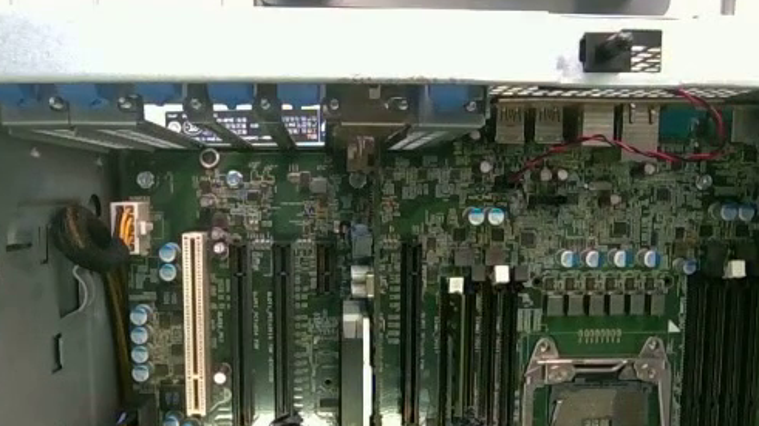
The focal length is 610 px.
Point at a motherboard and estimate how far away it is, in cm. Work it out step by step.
Position in the image: (493, 277)
Edges: (145, 396), (707, 327)
Size in pixels = sqrt((707 - 145)**2 + (396 - 327)**2) = 566 px
True size ~ 27.8 cm
Depth = focal length * true size / size in pixels = 610 * 27.8 / 566 = 30.0 cm
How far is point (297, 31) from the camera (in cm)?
13.7
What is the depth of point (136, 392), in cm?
29.4
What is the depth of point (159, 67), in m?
0.14
